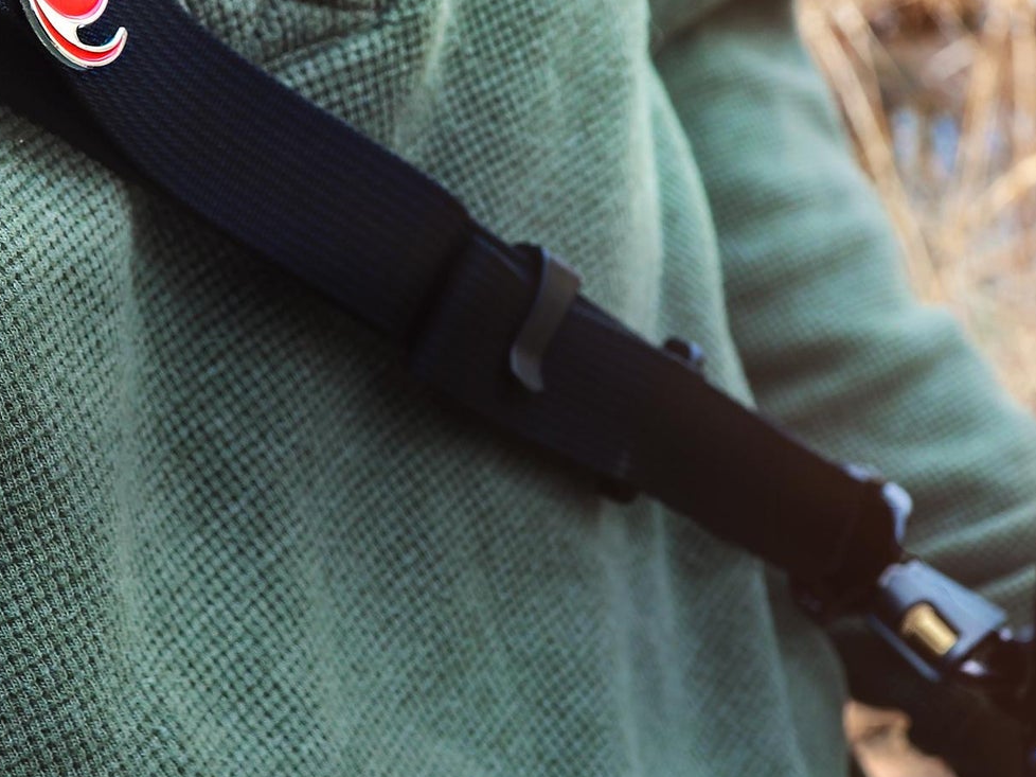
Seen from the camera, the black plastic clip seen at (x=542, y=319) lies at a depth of 43.4 centimeters.
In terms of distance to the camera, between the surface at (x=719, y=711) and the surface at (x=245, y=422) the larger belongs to the surface at (x=719, y=711).
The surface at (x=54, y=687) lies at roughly 37.7 centimeters from the camera.
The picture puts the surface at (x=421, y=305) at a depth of 42.2 centimeters.
